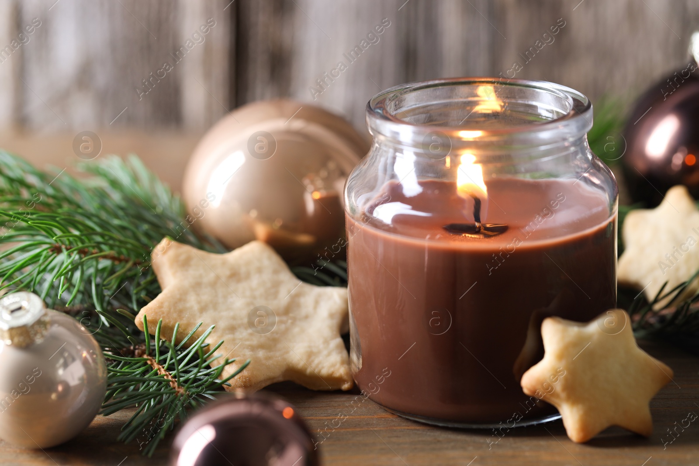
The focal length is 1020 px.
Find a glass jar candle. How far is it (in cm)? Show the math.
Location: (473, 243)
Edges: (431, 422), (512, 81)
Size in the image = √((512 - 431)² + (422 - 81)²) = 350 px
True size ≈ 10.4 cm
Depth = focal length × true size / size in the image = 1020 × 10.4 / 350 = 30.3 cm
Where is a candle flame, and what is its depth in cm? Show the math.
Location: (470, 178)
Edges: (464, 153), (482, 200)
Size in the image = √((482 - 464)² + (200 - 153)²) = 50 px
True size ≈ 1.5 cm
Depth = focal length × true size / size in the image = 1020 × 1.5 / 50 = 30.6 cm
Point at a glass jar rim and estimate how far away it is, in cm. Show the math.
Location: (475, 134)
Edges: (366, 111), (590, 113)
Size in the image = √((590 - 366)² + (113 - 111)²) = 224 px
True size ≈ 6.7 cm
Depth = focal length × true size / size in the image = 1020 × 6.7 / 224 = 30.5 cm
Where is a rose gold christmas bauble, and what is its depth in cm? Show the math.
Location: (273, 178)
Edges: (185, 199), (367, 150)
Size in the image = √((367 - 185)² + (199 - 150)²) = 188 px
True size ≈ 7.2 cm
Depth = focal length × true size / size in the image = 1020 × 7.2 / 188 = 39.1 cm
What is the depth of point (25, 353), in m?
0.280
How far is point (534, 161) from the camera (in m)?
0.300
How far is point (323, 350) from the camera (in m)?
0.333
